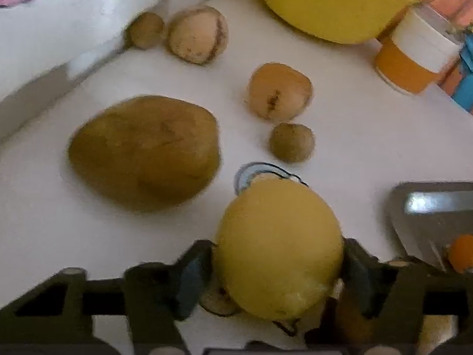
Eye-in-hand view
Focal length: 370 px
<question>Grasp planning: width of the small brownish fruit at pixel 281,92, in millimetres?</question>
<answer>42 mm</answer>
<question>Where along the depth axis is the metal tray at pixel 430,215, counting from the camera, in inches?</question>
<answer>10.9 in</answer>
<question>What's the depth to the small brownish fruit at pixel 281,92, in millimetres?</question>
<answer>240 mm</answer>
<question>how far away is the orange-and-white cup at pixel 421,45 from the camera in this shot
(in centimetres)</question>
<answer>39.2 cm</answer>
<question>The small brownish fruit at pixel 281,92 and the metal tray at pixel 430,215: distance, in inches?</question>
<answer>6.1 in</answer>
